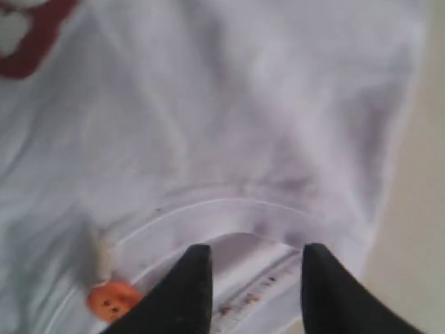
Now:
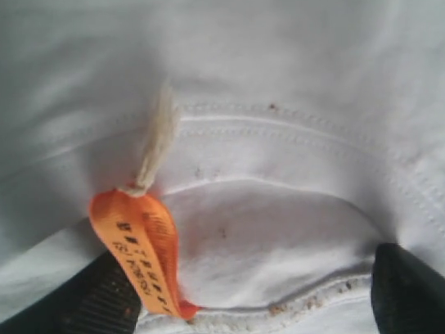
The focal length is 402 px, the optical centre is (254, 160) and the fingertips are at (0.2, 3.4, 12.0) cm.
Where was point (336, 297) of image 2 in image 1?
[267, 289]
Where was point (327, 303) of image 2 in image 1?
[263, 295]
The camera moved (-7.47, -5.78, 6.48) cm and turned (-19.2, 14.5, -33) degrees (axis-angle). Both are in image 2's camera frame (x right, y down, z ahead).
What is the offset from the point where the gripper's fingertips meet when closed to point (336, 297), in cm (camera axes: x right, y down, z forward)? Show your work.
In image 1: (267, 289)
Lens distortion: small
Corrected for the turn = (267, 289) rotated by (19.2, -14.5, 33) degrees = (135, 116)
Parallax in x = 135 - 336 = -201 px
Pixels from centre = 135 - 254 = -119 px
Depth = (focal length * move right - pixels from centre * move ahead) / parallax = (402 * (-7.47) - (-119) * 6.48) / (-201) = (-3002.94 - (-771.12)) / (-201) = -2231.82 / (-201) = 11.1 cm
Right of the camera = (x - centre x) * depth / focal length = (336 - 254) * 11.1 / 402 = 2.3 cm
Down from the camera = (y - centre y) * depth / focal length = (297 - 160) * 11.1 / 402 = 3.8 cm
Offset = (right, down, depth) - fingertips = (2.3, 3.8, 11.1) - (0.2, 3.4, 12.0) = (2.1, 0.4, -0.9) cm
Would closing now pinch that exact spot? maybe
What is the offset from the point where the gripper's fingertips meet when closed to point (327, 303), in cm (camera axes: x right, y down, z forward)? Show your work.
In image 1: (263, 295)
Lens distortion: small
Corrected for the turn = (263, 295) rotated by (19.2, -14.5, 33) degrees = (129, 119)
Parallax in x = 129 - 327 = -198 px
Pixels from centre = 129 - 254 = -125 px
Depth = (focal length * move right - pixels from centre * move ahead) / parallax = (402 * (-7.47) - (-125) * 6.48) / (-198) = (-3002.94 - (-810)) / (-198) = -2192.94 / (-198) = 11.1 cm
Right of the camera = (x - centre x) * depth / focal length = (327 - 254) * 11.1 / 402 = 2.0 cm
Down from the camera = (y - centre y) * depth / focal length = (303 - 160) * 11.1 / 402 = 3.9 cm
Offset = (right, down, depth) - fingertips = (2.0, 3.9, 11.1) - (0.2, 3.4, 12.0) = (1.8, 0.5, -0.9) cm
Would closing now pinch that exact spot? yes
